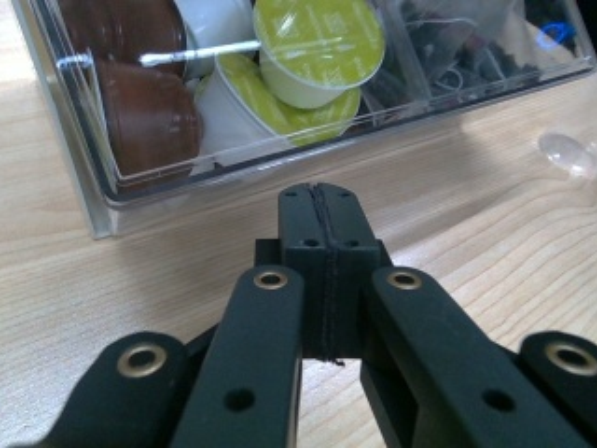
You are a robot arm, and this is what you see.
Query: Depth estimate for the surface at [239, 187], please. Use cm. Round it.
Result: 22 cm.
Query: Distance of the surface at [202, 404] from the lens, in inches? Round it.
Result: 2 in.
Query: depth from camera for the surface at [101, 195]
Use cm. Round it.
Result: 11 cm.
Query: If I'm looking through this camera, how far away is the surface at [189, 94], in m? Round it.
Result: 0.14 m.
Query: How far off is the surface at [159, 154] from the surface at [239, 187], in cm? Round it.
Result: 9 cm.
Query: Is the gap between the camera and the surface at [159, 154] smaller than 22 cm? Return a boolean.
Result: True
